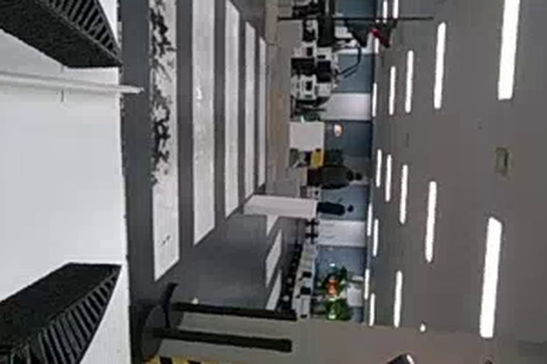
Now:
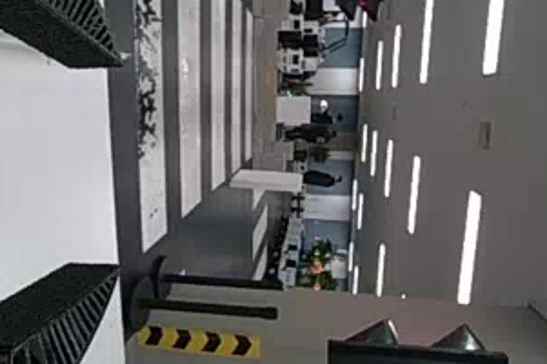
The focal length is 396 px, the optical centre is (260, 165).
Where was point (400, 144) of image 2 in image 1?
[415, 169]
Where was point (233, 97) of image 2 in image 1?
[246, 123]
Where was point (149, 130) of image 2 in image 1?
[163, 157]
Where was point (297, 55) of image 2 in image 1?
[310, 81]
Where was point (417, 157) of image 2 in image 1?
[432, 182]
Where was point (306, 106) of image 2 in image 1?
[319, 131]
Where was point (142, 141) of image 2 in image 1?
[155, 168]
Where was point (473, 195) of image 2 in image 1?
[493, 223]
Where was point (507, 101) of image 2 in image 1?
[525, 126]
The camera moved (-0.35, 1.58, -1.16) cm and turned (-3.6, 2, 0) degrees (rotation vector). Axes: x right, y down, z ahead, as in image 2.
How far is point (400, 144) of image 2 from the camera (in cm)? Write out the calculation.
Same point in image 1: (415, 169)
Lens distortion: small
With the camera's turn undone = (415, 169) rotated by (3.6, -2, 0) degrees = (399, 144)
Disparity in x = 399 - 400 = -1 px, too small to triangulate
Estimated depth ~ 752.8 cm
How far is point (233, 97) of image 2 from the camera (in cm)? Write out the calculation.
Same point in image 1: (246, 123)
Lens distortion: small
With the camera's turn undone = (246, 123) rotated by (3.6, -2, 0) degrees = (232, 98)
Disparity in x = 232 - 233 = -1 px, too small to triangulate
Estimated depth ~ 498.4 cm
